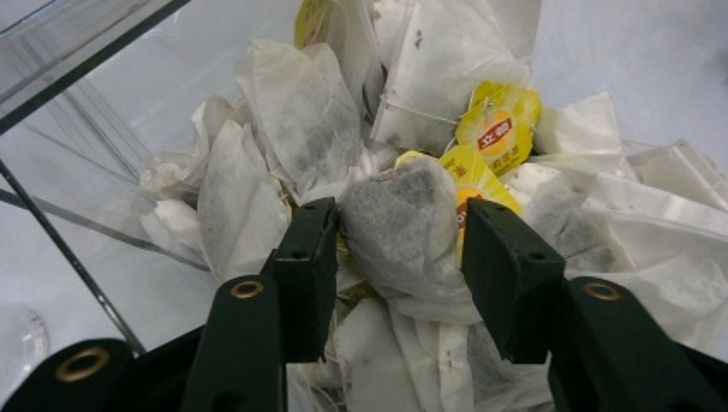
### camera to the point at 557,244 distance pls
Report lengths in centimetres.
11.3 centimetres

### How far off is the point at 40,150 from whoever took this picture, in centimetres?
18.9 centimetres

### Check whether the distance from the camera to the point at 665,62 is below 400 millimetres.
Yes

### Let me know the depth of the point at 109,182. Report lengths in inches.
7.2 inches

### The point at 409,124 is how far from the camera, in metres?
0.114 metres

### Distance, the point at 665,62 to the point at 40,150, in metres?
0.328 metres

